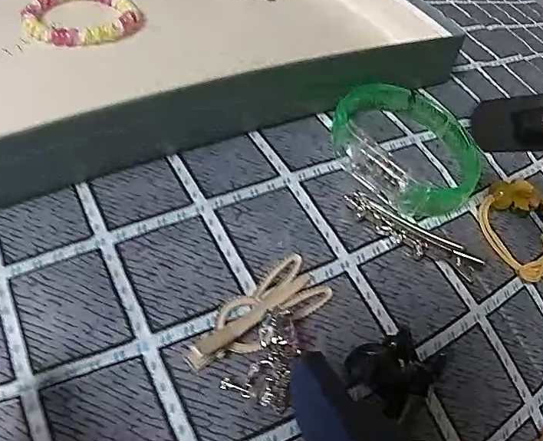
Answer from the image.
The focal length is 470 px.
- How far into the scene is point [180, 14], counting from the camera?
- About 0.259 m.
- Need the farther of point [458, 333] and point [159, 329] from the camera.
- Point [458, 333].
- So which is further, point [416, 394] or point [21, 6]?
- Point [21, 6].
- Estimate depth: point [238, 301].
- About 0.154 m.
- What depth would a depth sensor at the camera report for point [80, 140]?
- About 0.154 m.
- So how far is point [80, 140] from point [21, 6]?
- About 0.165 m.
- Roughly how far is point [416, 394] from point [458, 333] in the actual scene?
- About 0.045 m.
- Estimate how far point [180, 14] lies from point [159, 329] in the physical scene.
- About 0.196 m.
